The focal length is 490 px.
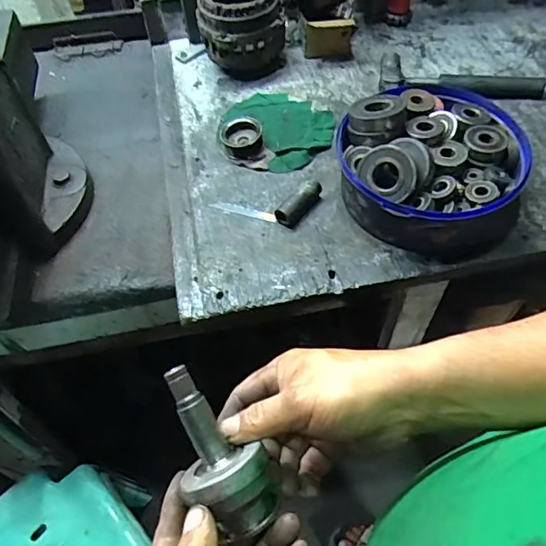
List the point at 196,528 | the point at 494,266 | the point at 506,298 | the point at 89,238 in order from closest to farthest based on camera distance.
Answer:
the point at 196,528
the point at 494,266
the point at 89,238
the point at 506,298

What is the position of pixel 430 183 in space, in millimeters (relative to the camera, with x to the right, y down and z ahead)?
(186, -105, 583)

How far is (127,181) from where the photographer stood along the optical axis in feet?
2.422

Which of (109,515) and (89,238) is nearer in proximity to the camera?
(89,238)

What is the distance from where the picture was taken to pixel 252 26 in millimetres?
750

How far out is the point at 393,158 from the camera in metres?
0.568

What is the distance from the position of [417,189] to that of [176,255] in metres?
0.308

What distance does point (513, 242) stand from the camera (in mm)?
616

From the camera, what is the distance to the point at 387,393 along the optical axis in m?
0.309

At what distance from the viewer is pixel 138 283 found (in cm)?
63.2

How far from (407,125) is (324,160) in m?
0.134

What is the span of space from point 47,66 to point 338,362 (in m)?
0.870

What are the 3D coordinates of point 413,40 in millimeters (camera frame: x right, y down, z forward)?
(247, -408, 867)

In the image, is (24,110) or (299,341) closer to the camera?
(24,110)

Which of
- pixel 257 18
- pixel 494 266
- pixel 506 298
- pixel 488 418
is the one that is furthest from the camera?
pixel 506 298

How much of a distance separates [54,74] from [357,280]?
27.72 inches

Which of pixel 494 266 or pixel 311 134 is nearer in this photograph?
pixel 494 266

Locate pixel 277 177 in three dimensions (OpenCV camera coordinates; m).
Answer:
(0.006, -0.135, 0.695)

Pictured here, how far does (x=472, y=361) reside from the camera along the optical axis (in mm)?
312

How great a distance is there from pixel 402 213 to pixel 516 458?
1.088ft

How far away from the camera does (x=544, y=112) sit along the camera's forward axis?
0.746 meters

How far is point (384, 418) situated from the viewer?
316 mm

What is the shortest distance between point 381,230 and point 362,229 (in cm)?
3.8
